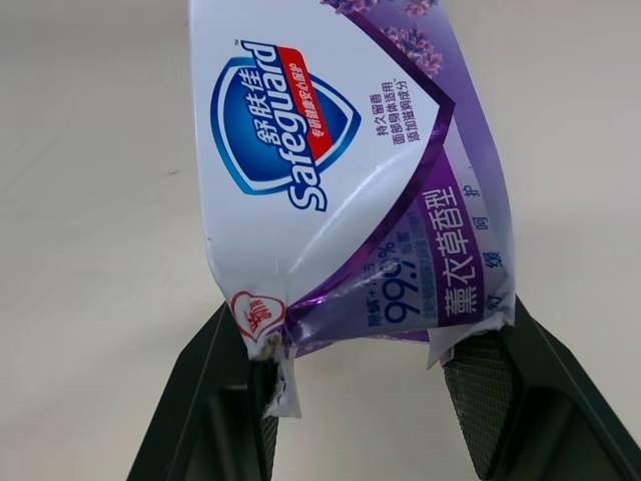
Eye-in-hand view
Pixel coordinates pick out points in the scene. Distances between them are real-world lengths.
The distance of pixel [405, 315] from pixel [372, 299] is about 0.2 inches.
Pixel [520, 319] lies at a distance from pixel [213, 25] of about 3.7 inches.
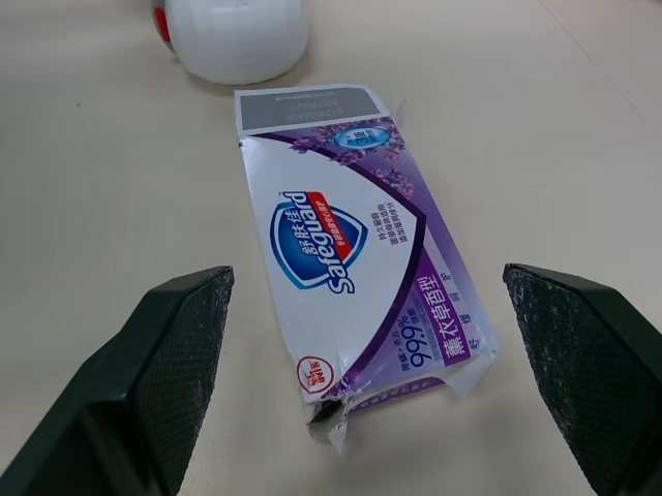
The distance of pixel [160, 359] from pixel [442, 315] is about 3.3 inches.
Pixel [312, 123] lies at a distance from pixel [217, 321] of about 4.3 inches.
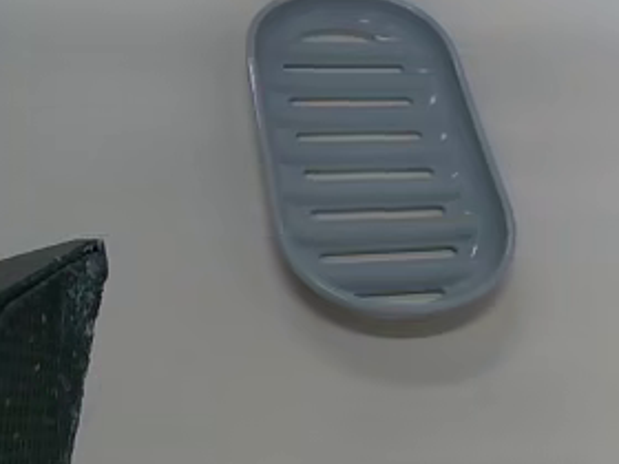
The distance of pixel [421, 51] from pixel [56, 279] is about 6.7 inches.
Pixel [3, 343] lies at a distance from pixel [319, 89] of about 6.3 inches.
